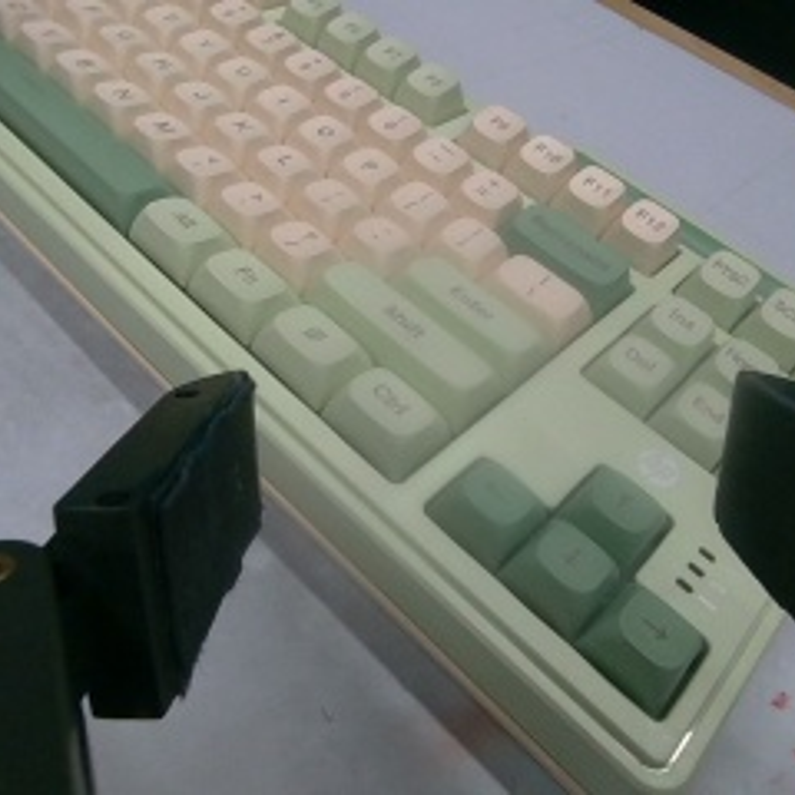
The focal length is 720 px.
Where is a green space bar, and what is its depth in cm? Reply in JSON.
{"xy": [64, 134], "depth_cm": 18.6}
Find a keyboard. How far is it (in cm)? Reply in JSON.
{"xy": [322, 226], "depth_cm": 18.7}
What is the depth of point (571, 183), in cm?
20.9
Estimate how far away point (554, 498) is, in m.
0.15
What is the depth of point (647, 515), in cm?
14.6
